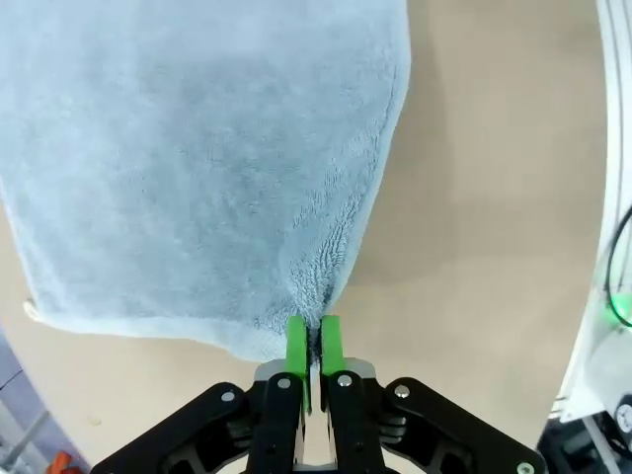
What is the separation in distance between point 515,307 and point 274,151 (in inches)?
7.60

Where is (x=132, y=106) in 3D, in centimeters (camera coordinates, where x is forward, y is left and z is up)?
(19.5, 11.5, 8.7)

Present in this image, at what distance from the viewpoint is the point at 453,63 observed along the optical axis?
0.17 m

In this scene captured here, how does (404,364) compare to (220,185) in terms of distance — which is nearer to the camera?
(220,185)

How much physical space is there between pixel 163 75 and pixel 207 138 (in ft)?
0.16

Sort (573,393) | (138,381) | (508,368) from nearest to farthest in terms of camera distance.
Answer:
1. (508,368)
2. (138,381)
3. (573,393)

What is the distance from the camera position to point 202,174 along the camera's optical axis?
0.21 meters

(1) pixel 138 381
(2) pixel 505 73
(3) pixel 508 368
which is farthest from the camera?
(1) pixel 138 381

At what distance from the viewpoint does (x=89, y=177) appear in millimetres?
217

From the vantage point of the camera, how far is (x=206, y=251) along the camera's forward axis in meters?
0.23

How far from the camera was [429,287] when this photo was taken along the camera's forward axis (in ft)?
0.73

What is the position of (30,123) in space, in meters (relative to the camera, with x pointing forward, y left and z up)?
(0.204, 0.222, 0.094)

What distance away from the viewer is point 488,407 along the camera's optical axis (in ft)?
0.85

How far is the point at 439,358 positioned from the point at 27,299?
38.8 centimetres

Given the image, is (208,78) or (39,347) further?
(39,347)

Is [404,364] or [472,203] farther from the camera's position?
[404,364]

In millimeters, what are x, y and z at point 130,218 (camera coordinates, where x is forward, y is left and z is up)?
(226, 128, 17)

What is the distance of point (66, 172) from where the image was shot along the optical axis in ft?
0.71

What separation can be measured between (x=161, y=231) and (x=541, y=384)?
325 millimetres

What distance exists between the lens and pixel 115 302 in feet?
0.84

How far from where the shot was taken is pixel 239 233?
0.729 feet

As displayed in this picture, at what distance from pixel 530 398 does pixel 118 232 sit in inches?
14.24

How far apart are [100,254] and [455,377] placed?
290mm
